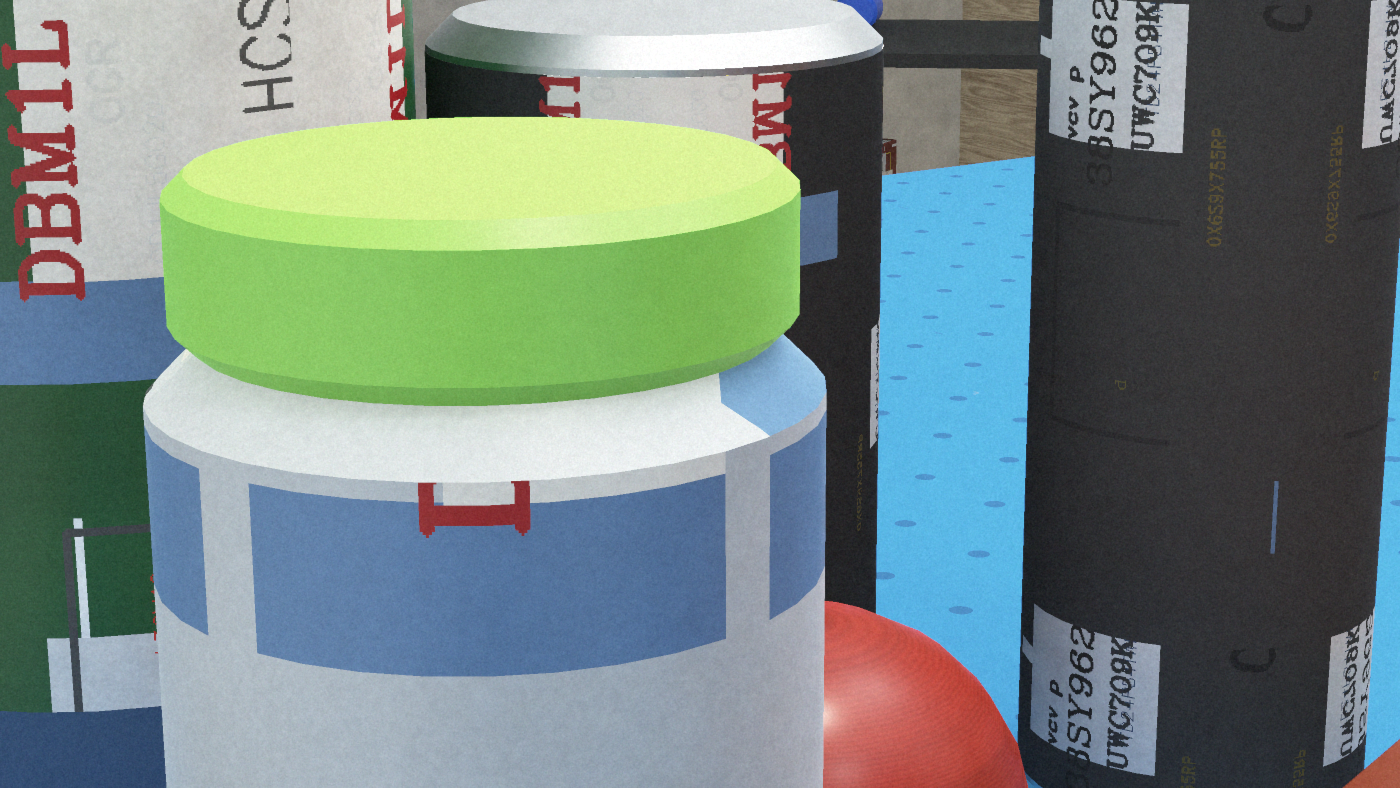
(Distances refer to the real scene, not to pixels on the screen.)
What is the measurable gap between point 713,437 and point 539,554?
0.018 metres

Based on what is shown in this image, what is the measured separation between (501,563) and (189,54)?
13.3cm

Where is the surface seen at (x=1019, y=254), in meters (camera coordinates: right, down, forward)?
(0.098, -0.043, 0.796)

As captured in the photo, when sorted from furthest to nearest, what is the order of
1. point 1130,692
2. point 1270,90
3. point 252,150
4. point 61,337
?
point 1130,692 → point 1270,90 → point 61,337 → point 252,150

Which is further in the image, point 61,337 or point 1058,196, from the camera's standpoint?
point 1058,196

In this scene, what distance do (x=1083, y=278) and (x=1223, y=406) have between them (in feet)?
0.088

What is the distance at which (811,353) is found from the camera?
0.361 m

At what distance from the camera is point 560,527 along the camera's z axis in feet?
0.670

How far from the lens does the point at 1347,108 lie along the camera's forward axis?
1.164ft

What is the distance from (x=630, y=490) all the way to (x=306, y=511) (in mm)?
26

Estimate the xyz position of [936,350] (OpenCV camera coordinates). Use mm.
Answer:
(62, -11, 680)

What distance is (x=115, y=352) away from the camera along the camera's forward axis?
0.322 m

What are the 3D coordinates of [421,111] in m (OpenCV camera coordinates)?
(-0.415, -0.421, 3.857)

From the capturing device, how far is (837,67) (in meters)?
0.354

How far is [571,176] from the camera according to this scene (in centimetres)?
21.9

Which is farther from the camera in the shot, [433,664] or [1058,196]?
[1058,196]

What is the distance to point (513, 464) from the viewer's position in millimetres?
203

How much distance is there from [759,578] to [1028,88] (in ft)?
13.977

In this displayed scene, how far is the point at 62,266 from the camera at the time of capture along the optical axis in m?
0.317

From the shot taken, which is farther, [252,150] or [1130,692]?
[1130,692]

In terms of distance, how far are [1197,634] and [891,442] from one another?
8.93 inches

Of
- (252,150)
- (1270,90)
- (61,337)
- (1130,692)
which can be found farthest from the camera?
(1130,692)

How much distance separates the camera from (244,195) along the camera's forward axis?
212mm
